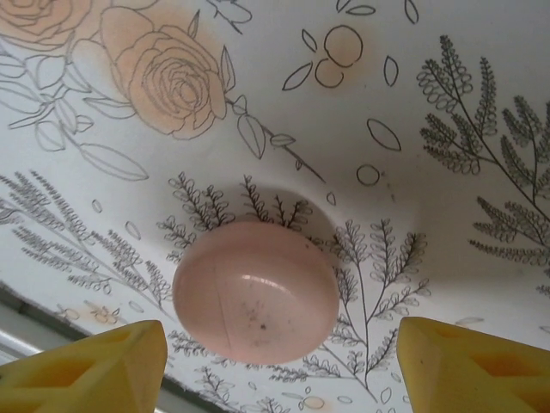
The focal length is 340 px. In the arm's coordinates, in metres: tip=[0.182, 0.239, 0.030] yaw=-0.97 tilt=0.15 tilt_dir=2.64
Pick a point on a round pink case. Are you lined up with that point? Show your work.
Round pink case: pixel (253, 292)
Going straight down, the gripper lands at: (282, 329)
Gap right in the image ≈ -0.008 m
Gap up in the image ≈ 0.014 m
Image right, in the arm's axes = (cos(yaw), sin(yaw)) = (cos(-0.97), sin(-0.97)) = (0.565, -0.825)
Image up, in the arm's axes = (-sin(yaw), cos(yaw)) = (0.825, 0.565)
Move = gap right · image right + gap up · image up = -0.008 · (0.565, -0.825) + 0.014 · (0.825, 0.565) = (0.007, 0.015) m
New position = tip + move = (0.182, 0.239) + (0.007, 0.015) = (0.189, 0.254) m
Distance to move = √(0.007² + 0.015²) = 0.017 m
Lined up (within 0.02 m)? 0.017 < 0.02, so yes
